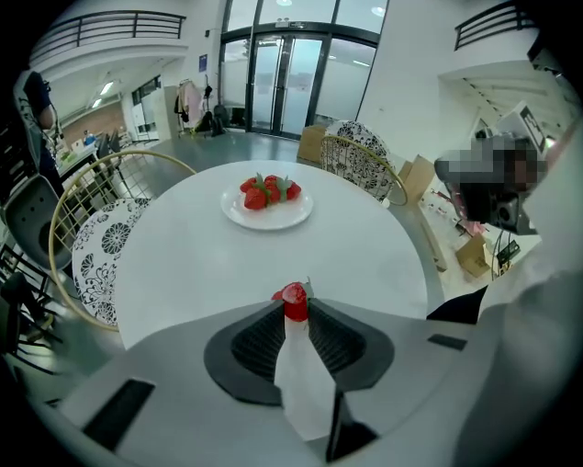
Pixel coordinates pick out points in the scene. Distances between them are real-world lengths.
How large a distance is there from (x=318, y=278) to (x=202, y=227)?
16.9cm

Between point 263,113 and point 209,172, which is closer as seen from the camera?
point 209,172

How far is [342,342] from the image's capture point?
60 millimetres

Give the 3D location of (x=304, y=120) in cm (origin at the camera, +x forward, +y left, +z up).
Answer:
(263.0, -28.6, 256.8)

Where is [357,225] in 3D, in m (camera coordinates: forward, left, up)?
(0.223, -0.113, 0.013)

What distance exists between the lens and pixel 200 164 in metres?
1.911

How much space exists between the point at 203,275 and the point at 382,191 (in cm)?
62.0

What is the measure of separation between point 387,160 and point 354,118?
306.8 cm

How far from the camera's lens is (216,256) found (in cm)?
15.2

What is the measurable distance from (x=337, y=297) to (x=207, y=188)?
28.2 centimetres

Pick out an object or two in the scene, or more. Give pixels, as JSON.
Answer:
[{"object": "strawberry", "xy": [293, 293]}]

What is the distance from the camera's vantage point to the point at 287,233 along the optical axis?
0.191 meters

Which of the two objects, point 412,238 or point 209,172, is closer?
point 209,172

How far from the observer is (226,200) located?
21.4 centimetres

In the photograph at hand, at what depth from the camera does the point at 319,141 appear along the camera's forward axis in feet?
6.208

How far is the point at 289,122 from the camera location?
273.8 centimetres

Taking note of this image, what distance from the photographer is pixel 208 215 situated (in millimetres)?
193

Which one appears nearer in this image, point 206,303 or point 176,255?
point 206,303
